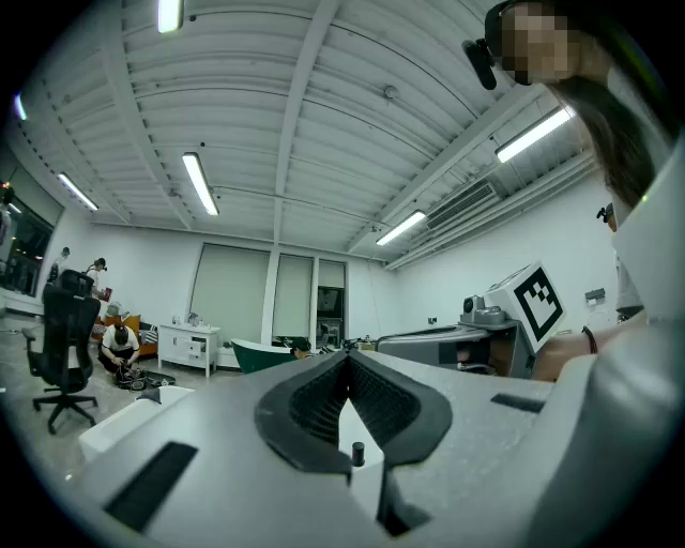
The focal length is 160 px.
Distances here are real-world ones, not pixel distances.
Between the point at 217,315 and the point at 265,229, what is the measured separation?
2053 mm

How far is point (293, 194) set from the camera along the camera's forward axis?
2.299 meters

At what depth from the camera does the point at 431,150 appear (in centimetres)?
149.8

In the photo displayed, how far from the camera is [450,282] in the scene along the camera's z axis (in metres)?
2.941

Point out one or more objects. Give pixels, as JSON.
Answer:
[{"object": "black stub", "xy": [356, 453]}]

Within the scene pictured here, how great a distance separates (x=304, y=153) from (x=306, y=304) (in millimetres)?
2861

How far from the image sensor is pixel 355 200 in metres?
2.451

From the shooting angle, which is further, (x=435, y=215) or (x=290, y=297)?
(x=290, y=297)

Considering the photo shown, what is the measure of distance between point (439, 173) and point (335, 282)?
10.023 feet

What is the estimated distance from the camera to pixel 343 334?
12.095 ft

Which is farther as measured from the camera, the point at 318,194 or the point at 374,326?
the point at 374,326

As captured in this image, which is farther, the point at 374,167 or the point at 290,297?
the point at 290,297

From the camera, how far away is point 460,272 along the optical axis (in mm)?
2747

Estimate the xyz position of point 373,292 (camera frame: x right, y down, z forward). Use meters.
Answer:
(0.743, 0.523, 4.060)

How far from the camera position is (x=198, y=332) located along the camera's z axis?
6.703ft

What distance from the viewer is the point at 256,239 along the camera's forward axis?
317.0 centimetres

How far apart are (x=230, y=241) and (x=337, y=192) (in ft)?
8.647

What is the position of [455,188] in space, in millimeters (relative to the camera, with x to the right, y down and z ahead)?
(1691, -1269, 2004)
